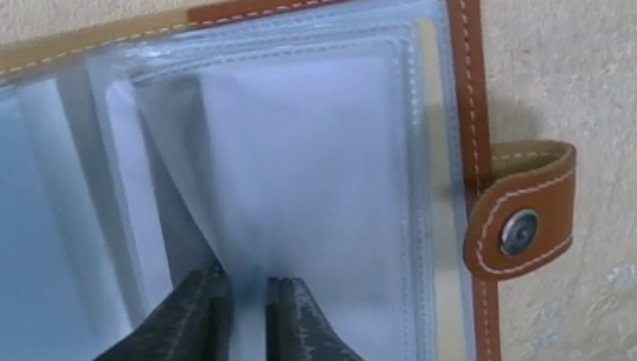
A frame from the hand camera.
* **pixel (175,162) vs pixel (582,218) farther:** Pixel (582,218).
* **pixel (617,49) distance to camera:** 6 inches.
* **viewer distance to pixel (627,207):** 7 inches.
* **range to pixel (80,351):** 6 inches.
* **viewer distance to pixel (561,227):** 6 inches.
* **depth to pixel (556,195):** 6 inches.
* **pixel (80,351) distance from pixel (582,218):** 5 inches.
